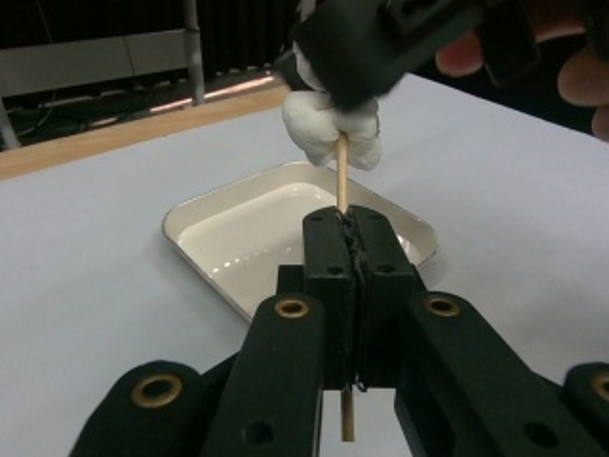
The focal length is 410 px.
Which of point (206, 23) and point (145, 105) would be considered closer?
point (145, 105)

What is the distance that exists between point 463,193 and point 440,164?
5.2 cm

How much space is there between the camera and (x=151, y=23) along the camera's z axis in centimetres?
187.6

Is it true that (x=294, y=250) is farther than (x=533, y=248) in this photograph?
No

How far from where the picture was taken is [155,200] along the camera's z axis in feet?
1.08

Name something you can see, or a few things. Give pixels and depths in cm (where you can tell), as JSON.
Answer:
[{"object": "shallow white tray", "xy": [185, 229], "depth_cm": 29.9}, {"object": "thin wooden skewer", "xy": [341, 176]}]

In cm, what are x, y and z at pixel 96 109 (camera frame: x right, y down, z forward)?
(-97.2, -55.5, 191.5)

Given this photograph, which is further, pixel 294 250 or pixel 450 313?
pixel 294 250

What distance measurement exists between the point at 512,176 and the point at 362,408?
0.30m

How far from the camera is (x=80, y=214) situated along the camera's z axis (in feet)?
1.02

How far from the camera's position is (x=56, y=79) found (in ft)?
4.90

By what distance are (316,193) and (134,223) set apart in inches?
5.76

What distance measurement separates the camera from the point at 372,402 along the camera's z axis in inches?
8.10

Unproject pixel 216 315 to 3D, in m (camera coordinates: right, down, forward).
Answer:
(-0.052, 0.051, 0.244)

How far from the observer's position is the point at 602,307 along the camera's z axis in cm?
26.8

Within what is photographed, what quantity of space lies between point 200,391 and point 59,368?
19.5 cm

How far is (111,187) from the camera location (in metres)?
0.34

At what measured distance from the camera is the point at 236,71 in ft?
7.94
